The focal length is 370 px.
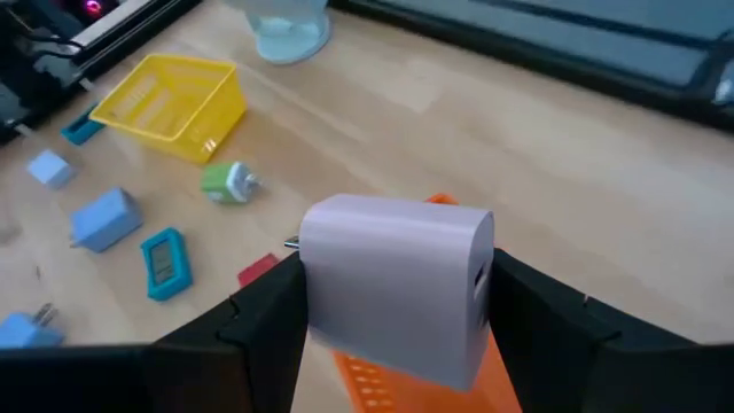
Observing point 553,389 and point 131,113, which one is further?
point 131,113

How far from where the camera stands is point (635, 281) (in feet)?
0.809

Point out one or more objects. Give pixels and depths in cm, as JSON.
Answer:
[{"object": "pale lavender charger block", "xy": [396, 291], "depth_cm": 8.6}, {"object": "orange basket", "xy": [396, 384], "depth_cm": 22.8}]

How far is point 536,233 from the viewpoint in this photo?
0.281 metres

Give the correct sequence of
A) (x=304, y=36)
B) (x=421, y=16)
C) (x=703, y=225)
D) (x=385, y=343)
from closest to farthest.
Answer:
(x=385, y=343)
(x=703, y=225)
(x=421, y=16)
(x=304, y=36)

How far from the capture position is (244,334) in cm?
6.1

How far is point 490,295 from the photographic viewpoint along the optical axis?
0.097 meters

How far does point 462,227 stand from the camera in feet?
0.267

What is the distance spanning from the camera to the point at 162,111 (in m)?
0.479

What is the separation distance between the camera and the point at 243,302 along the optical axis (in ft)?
0.238

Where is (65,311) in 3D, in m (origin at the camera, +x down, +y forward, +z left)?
(0.102, 0.353, 0.287)

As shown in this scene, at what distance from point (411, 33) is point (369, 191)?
227mm

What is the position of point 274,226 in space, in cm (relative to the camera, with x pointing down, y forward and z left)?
(2.0, 34.5, 8.5)

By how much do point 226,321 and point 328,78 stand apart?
1.359ft

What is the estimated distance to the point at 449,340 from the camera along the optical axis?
0.084m

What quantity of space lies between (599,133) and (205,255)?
0.366 meters

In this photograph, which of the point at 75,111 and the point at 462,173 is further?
the point at 75,111

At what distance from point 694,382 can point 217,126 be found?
1.415 feet
